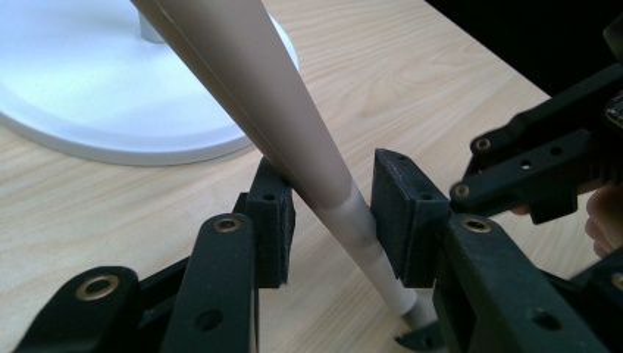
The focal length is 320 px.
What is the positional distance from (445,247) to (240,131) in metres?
0.150

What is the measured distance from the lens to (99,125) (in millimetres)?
169

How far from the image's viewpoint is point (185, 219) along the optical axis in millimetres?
165

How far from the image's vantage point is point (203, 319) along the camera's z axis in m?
0.050

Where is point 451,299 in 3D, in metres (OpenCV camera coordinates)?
(0.032, 0.028, 0.073)

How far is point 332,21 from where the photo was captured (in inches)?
13.47

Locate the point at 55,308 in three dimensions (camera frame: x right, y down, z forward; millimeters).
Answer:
(-42, 22, 52)

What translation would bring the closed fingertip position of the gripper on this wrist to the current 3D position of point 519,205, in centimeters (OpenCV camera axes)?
(7.4, 1.0, 1.7)

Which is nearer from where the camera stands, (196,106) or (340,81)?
(196,106)

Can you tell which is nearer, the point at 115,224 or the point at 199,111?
the point at 115,224

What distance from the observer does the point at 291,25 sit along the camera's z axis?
0.309 m

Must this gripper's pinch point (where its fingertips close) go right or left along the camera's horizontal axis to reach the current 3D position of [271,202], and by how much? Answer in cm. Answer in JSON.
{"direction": "left", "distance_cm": 2.0}

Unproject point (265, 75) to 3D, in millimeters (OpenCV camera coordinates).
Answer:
(-9, -21, 66)

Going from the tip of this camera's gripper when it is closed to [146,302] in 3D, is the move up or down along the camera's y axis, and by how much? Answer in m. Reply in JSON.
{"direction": "down", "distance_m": 0.024}

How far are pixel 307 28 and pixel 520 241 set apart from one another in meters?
0.265

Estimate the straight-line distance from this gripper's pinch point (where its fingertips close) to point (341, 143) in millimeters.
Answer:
129

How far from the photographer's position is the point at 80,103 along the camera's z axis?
0.173 meters

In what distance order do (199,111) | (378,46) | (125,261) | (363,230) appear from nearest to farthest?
1. (363,230)
2. (125,261)
3. (199,111)
4. (378,46)

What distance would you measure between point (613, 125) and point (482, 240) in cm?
8.1

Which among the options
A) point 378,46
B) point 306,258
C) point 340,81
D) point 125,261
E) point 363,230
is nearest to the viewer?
point 363,230

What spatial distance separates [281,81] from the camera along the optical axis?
0.069 metres

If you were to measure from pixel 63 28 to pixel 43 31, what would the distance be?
0.011 m

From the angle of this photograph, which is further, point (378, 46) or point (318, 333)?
point (378, 46)

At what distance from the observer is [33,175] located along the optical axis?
6.04 inches

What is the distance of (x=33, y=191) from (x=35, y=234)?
2.3 cm

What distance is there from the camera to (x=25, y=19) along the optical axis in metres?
0.193
